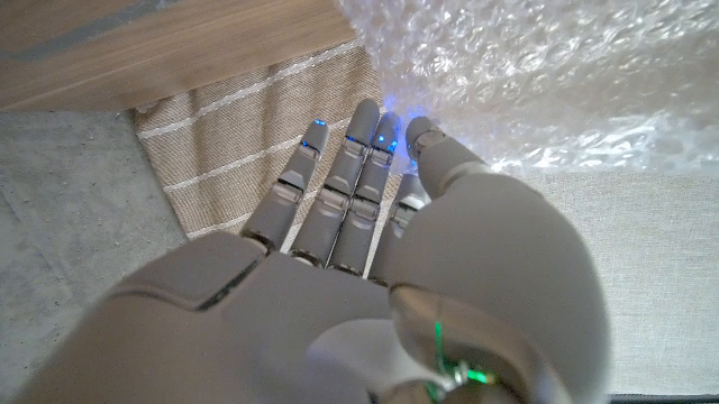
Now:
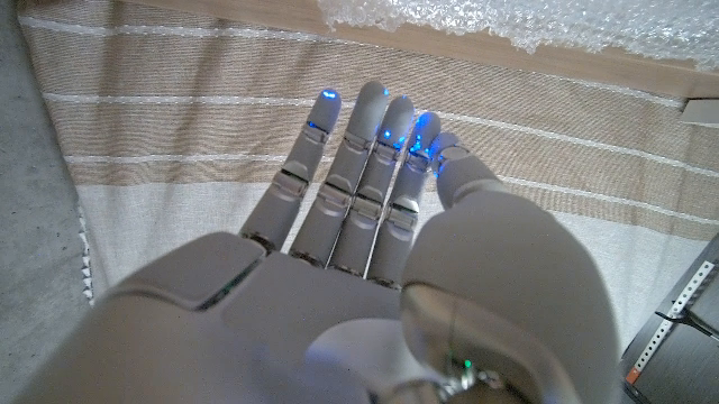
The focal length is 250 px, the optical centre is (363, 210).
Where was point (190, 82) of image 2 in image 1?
[259, 137]
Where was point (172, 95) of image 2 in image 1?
[248, 155]
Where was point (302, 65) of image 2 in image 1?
[354, 78]
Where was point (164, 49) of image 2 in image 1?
[233, 116]
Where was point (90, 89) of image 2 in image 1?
[191, 172]
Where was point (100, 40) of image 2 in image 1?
[189, 129]
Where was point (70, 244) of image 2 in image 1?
hidden
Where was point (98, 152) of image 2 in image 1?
[207, 222]
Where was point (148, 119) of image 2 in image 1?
[235, 183]
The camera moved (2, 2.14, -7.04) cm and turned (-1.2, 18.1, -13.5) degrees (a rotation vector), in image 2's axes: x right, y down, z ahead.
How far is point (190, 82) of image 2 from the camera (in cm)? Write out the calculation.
In image 1: (259, 137)
Lens distortion: small, but non-square pixels can throw off triangulation
Depth ≈ 48.3 cm
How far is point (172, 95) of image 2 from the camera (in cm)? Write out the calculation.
In image 1: (248, 155)
Lens distortion: small, but non-square pixels can throw off triangulation
Depth ≈ 48.8 cm
